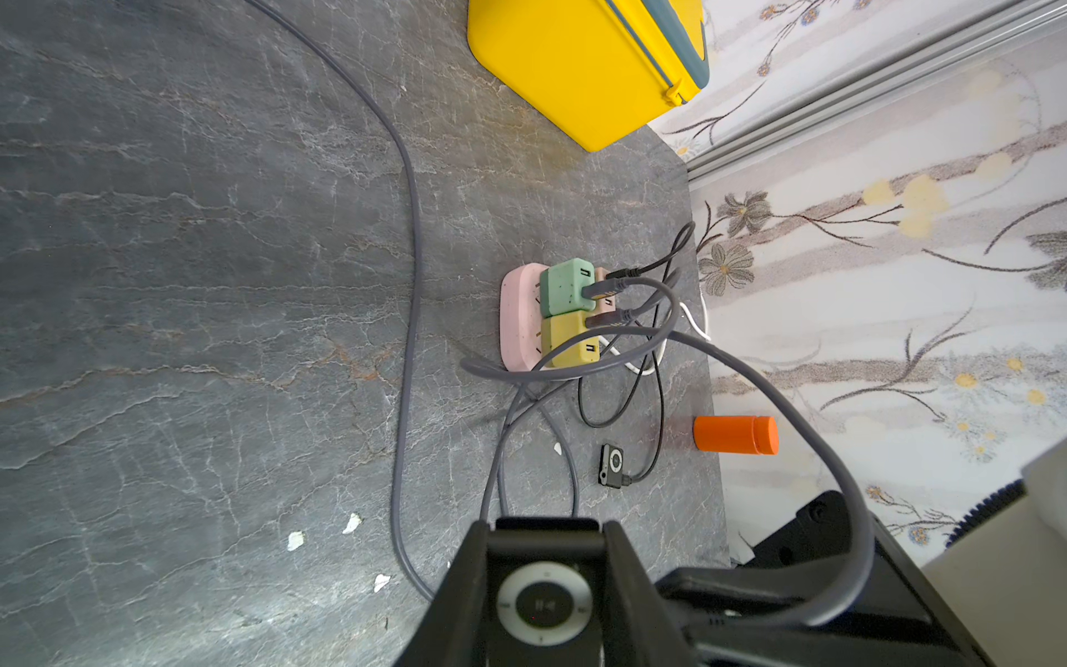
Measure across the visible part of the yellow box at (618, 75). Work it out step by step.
True span ≈ 21.6 cm
Edge pixels: (496, 75), (708, 75)
Apparent span = 708 - 496 = 212 px
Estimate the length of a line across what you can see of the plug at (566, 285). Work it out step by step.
True span ≈ 4.1 cm
Edge pixels: (565, 262), (568, 312)
Apparent span = √((568 - 565)² + (312 - 262)²) = 50 px
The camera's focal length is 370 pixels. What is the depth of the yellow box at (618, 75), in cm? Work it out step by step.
Distance from the camera = focal length × true span / apparent span = 370 × 21.6 / 212 = 37.7 cm
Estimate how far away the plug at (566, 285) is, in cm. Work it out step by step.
Distance from the camera = focal length × true span / apparent span = 370 × 4.1 / 50 = 30.3 cm
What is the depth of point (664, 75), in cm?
37.0
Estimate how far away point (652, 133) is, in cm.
66.6
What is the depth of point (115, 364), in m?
0.17
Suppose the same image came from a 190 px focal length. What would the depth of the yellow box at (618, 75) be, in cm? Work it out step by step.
Distance from the camera = focal length × true span / apparent span = 190 × 21.6 / 212 = 19.4 cm
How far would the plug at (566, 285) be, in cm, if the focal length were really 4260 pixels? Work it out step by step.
Distance from the camera = focal length × true span / apparent span = 4260 × 4.1 / 50 = 349.3 cm
